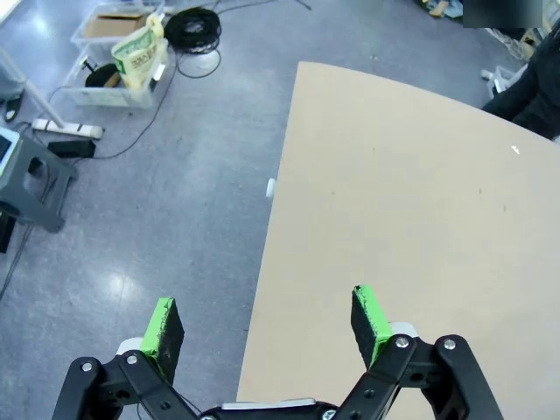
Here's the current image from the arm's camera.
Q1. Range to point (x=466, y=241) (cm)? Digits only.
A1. 40.9

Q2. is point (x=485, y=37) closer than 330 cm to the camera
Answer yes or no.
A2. Yes

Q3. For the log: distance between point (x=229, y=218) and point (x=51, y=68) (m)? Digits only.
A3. 1.670

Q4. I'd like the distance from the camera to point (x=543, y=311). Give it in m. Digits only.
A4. 0.382

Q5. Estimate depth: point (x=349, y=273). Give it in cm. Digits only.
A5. 38.8

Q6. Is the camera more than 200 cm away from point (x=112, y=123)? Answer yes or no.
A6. No

